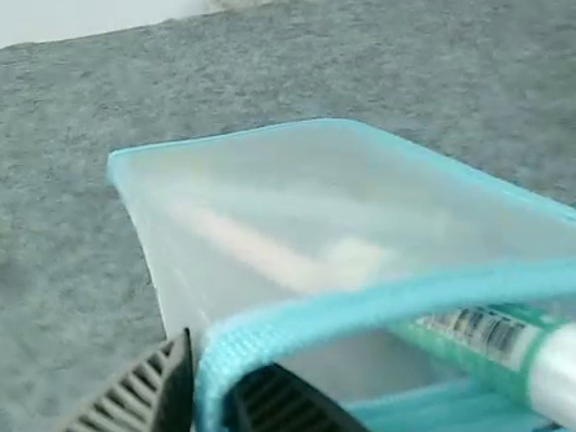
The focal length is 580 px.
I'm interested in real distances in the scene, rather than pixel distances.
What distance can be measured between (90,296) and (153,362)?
0.503ft

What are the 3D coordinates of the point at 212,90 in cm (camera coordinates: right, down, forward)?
(-4.7, -7.7, 36.1)

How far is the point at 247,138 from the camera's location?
29.5 cm

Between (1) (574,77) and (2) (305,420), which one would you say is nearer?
(2) (305,420)

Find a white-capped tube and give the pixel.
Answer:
[574,383]

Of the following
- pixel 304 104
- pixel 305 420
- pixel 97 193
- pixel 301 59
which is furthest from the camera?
pixel 301 59

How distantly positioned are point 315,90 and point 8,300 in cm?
20.5

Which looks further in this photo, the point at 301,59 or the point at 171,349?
the point at 301,59

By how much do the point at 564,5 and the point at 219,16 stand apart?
0.230 meters

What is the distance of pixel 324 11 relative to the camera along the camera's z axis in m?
0.419

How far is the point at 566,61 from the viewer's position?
354 mm

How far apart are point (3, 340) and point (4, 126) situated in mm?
162

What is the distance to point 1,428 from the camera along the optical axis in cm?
20.8

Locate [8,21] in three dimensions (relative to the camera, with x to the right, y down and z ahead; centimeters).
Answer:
(-19.2, -13.3, 40.2)

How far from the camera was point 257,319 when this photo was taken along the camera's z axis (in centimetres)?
10.7

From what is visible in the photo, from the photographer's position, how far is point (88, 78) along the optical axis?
0.380m

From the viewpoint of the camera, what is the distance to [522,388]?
0.113m

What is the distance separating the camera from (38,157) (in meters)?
0.324
